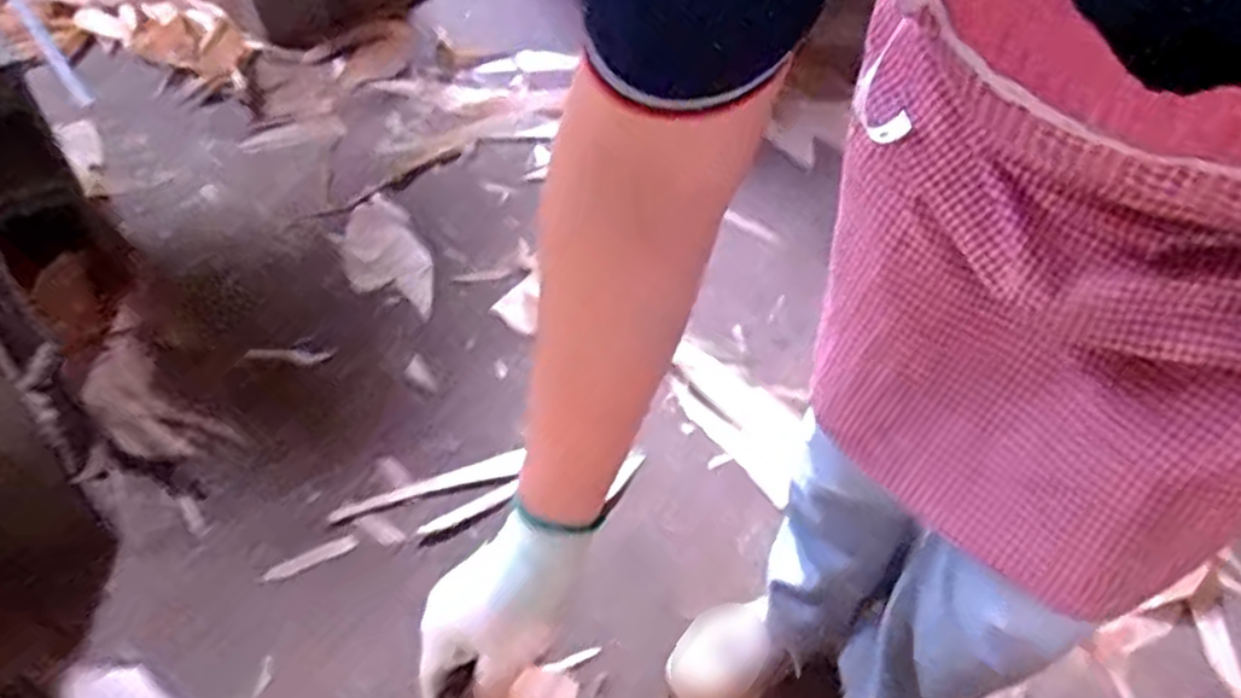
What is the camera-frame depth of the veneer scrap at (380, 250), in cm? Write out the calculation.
Opposite edges: (374, 195), (424, 320)
Physical size parallel to the image plane ≈ 22.1 cm
Size in pixels = √((424 − 374)² + (320 − 195)²) = 135 px
Focal length ≈ 870 px
Depth = focal length × physical size ÷ size in pixels = 870 × 22.1 ÷ 135 = 142.4 cm
